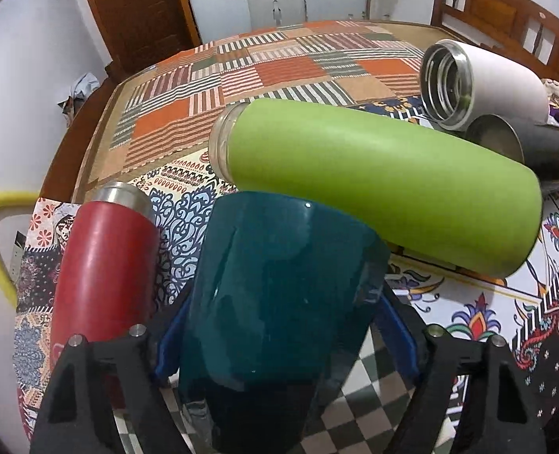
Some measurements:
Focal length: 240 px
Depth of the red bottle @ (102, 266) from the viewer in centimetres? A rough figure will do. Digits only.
9
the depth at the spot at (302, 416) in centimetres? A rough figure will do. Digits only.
7
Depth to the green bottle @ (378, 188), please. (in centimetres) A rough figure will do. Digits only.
9
